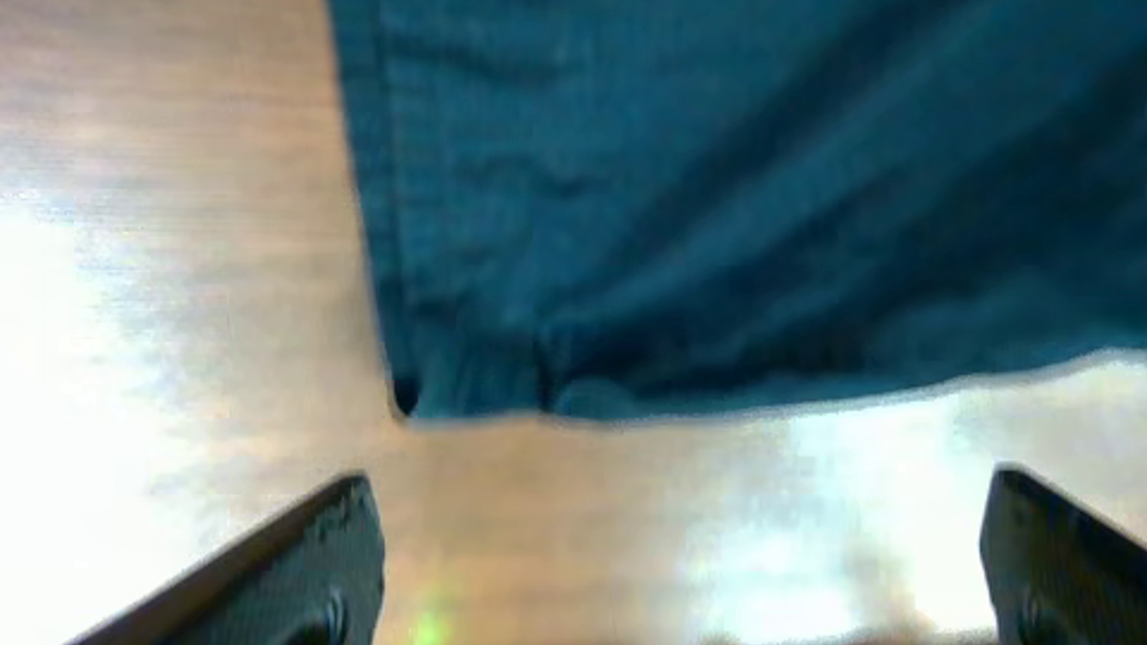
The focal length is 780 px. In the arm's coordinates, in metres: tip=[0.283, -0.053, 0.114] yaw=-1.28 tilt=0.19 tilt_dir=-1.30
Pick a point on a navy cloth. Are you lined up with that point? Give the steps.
Navy cloth: at (868, 101)
Spot straight below the gripper: (598, 160)
Offset right in the picture ≈ 0.075 m
Offset up in the picture ≈ 0.012 m
Picture right, in the arm's axes = (cos(yaw), sin(yaw)) = (cos(-1.28), sin(-1.28)) = (0.287, -0.958)
Picture up, in the arm's axes = (-sin(yaw), cos(yaw)) = (0.958, 0.287)
Move = offset right × picture right + offset up × picture up = 0.075 × (0.287, -0.958) + 0.012 × (0.958, 0.287) = (0.033, -0.068) m
New position = tip + move = (0.283, -0.053) + (0.033, -0.068) = (0.316, -0.121) m
Distance to move = √(0.033² + (-0.068)²) = 0.076 m
Lined up (within 0.02 m)? 0.076 ≥ 0.02, so no
